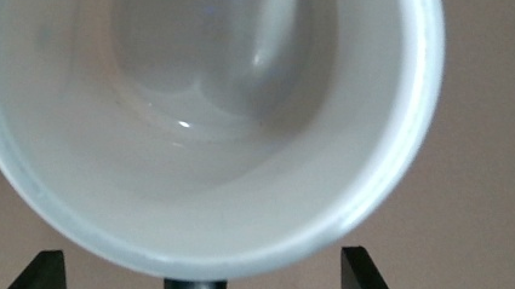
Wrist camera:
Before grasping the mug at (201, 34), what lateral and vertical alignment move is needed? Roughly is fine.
2 mm to the left; 77 mm up.
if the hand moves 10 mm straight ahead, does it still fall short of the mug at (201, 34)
Yes.
